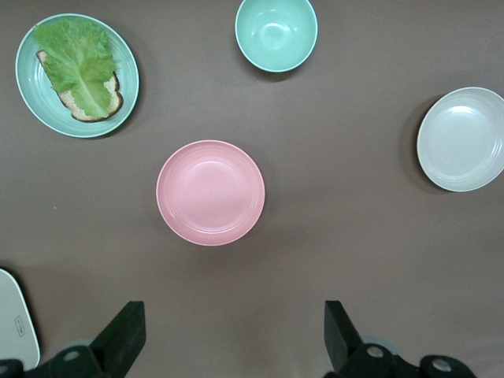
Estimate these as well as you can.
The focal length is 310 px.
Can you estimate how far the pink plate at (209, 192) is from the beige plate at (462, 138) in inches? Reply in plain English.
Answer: The estimated distance from the pink plate at (209, 192) to the beige plate at (462, 138) is 20 inches.
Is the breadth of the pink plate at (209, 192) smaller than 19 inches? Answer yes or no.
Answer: Yes.
